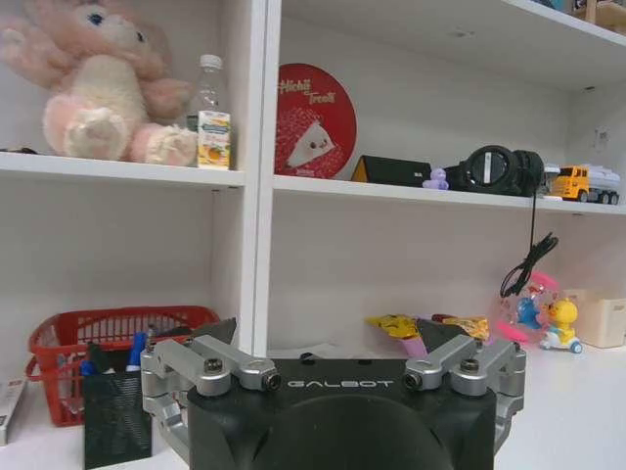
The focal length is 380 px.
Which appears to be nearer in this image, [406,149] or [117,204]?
[117,204]

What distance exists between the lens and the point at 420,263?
0.91m

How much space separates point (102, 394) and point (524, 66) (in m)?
1.05

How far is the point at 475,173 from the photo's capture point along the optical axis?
728 mm

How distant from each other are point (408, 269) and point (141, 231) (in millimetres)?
580

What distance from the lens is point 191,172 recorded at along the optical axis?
458 mm

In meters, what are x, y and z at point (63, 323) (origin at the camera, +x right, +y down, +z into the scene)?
(-0.386, 0.134, 0.598)

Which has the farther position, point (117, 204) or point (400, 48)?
point (400, 48)

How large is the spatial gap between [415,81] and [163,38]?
533 millimetres

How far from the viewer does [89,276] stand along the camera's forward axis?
634 millimetres

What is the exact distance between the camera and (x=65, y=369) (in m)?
0.48

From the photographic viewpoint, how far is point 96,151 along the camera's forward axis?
0.43m

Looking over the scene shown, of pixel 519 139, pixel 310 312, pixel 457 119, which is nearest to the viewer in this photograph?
pixel 310 312

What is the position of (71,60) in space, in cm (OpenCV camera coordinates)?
(-31.0, -23.4, 49.7)

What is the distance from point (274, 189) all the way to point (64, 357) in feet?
1.11

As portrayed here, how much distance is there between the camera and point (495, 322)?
996 mm

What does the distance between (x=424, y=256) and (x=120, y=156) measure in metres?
0.69

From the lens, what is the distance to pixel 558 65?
88.2cm

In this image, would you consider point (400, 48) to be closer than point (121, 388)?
No

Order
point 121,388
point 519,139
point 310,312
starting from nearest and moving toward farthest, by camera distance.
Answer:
point 121,388, point 310,312, point 519,139

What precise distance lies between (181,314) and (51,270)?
21.8 centimetres

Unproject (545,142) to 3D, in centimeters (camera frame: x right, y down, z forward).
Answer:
(65.6, -26.6, 105.0)

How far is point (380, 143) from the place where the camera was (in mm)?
837
